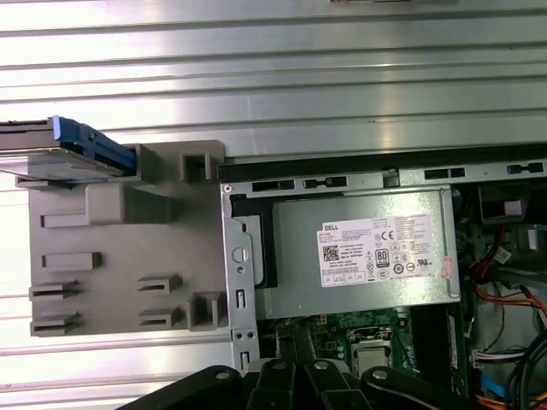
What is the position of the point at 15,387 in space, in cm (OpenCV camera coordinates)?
(-28.4, 19.6, 36.9)

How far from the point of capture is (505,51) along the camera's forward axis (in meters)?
0.395

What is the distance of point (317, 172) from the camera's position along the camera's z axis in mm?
215

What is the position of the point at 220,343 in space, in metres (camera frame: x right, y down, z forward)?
(-0.059, 0.150, 0.375)

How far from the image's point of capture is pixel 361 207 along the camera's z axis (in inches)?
8.84

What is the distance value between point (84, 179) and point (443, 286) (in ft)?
1.139

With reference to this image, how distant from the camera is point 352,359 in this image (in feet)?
1.163

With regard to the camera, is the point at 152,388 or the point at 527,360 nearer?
the point at 527,360

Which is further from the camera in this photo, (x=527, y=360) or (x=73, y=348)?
(x=73, y=348)

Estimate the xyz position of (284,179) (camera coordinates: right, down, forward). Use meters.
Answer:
(0.006, -0.019, 0.215)

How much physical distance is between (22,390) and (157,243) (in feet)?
0.724

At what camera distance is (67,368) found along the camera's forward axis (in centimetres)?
37.0

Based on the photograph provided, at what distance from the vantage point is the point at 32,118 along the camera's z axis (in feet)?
1.249

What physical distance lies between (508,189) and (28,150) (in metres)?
0.328

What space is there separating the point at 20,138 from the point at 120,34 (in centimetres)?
22.2

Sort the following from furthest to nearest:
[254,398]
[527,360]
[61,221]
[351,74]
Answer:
[351,74] → [61,221] → [527,360] → [254,398]

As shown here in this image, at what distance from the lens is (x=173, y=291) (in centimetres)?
36.9

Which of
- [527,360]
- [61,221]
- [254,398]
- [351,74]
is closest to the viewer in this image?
[254,398]

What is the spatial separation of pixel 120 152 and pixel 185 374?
24.8 cm

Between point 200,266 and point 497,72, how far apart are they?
41.1cm

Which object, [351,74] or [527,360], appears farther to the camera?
[351,74]

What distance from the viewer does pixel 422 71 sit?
392 mm

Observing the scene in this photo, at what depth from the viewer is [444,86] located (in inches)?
15.43
